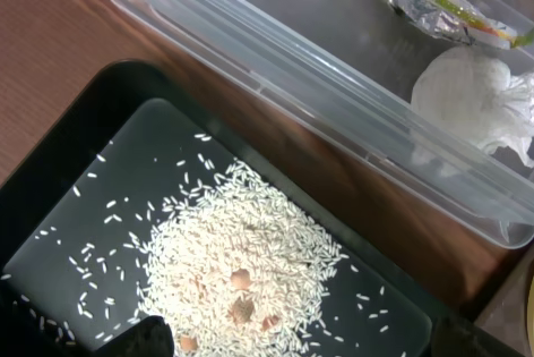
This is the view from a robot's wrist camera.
### Lateral offset, tool tip to the snack wrapper at <464, 17>?
right by 99 millimeters

### how far in front of the tool tip is the snack wrapper at <464, 17>, along the approach
~174 millimeters

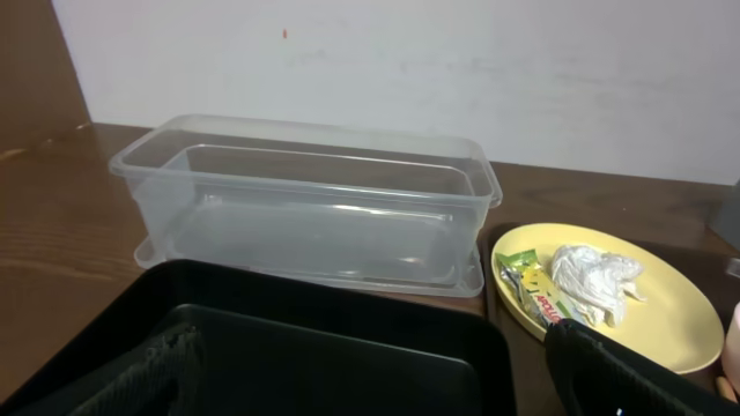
### Lateral offset, tool tip to the black tray at <335, 353>?
left by 27 millimeters

### how far in front of the tool tip is the black tray at <335, 353>, along the approach
~136 millimeters

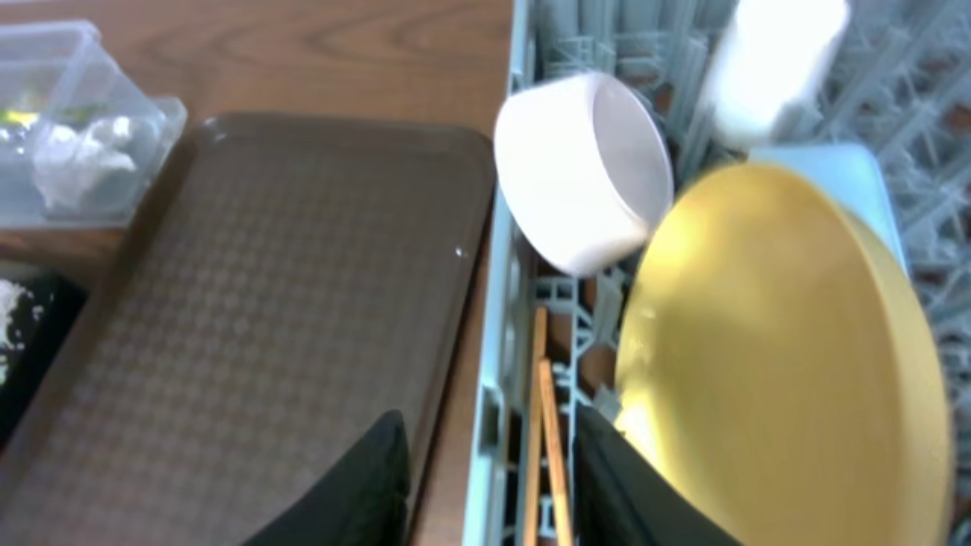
### Lateral offset, tool tip to the plate at <774, 364>?
right by 112 millimeters

### how far in front of the tool tip is the plate at <774, 364>, along the approach
~84 millimeters

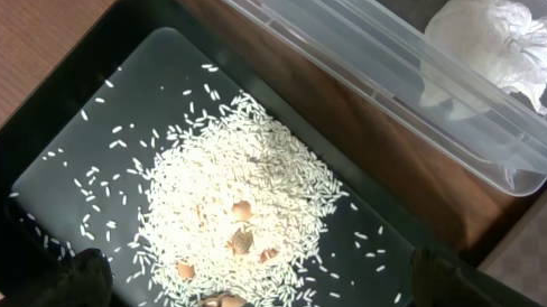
### Lateral offset, tool tip to the black tray at <42, 143>?
left by 141 millimeters

### how far in front of the tool tip is the black tray at <42, 143>, along the approach
~141 millimeters

